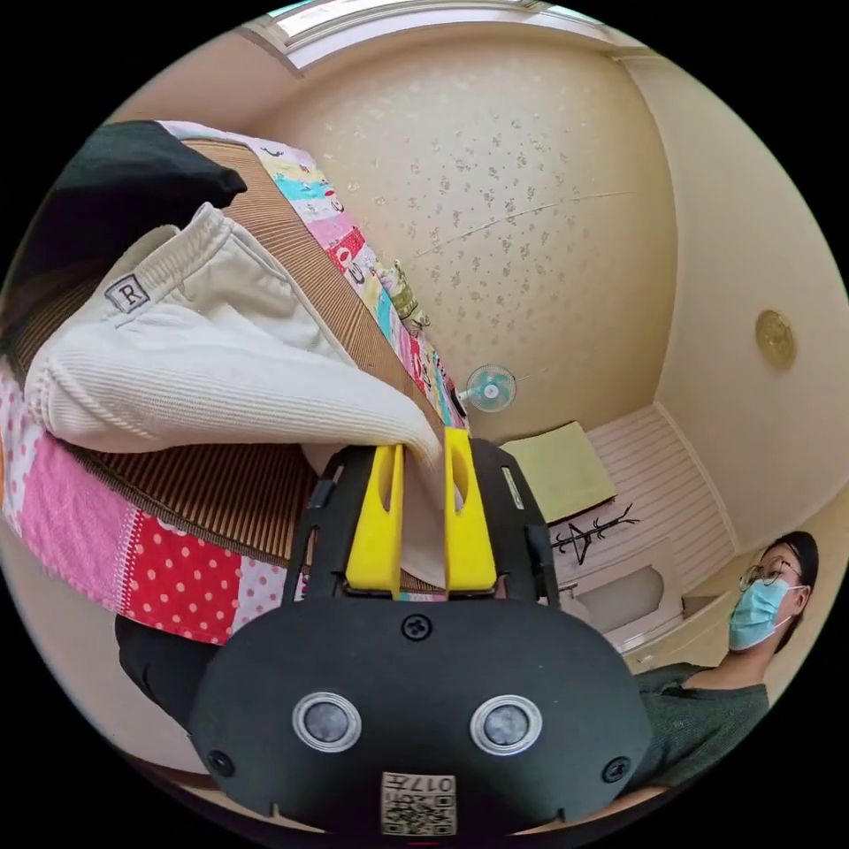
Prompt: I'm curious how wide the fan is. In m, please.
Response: 0.40 meters

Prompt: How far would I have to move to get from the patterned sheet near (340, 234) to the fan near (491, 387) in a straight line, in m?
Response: 1.55 meters

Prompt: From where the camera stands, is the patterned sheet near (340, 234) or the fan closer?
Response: The patterned sheet

